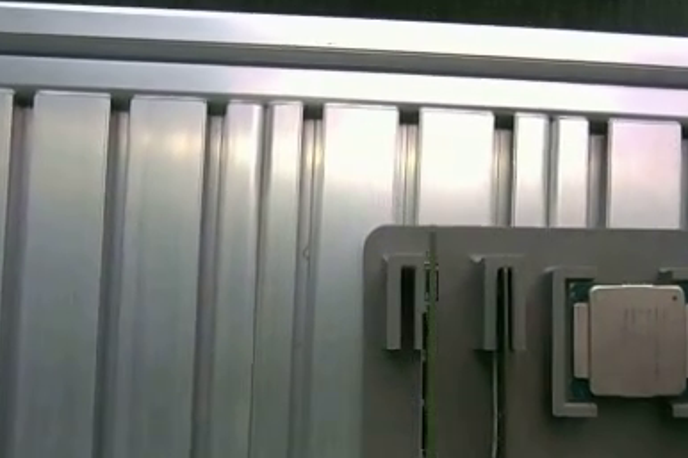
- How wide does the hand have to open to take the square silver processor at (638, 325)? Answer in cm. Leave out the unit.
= 3.8
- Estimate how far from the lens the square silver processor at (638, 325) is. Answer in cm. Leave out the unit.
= 26.8
